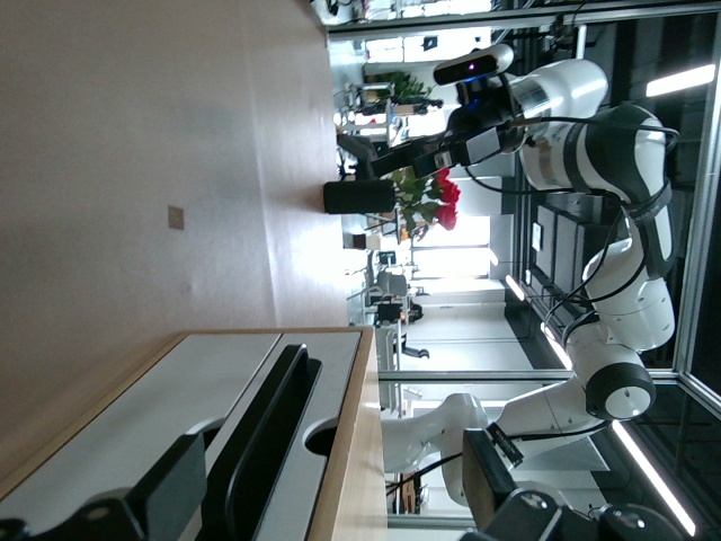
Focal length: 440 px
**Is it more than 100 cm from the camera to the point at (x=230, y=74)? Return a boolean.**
false

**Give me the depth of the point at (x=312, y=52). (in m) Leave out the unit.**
1.157

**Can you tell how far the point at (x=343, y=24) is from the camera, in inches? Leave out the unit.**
52.0

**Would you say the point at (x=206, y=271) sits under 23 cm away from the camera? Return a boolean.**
false

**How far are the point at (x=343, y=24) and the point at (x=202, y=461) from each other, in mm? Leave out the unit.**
1438

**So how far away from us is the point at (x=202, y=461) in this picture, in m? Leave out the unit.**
0.146

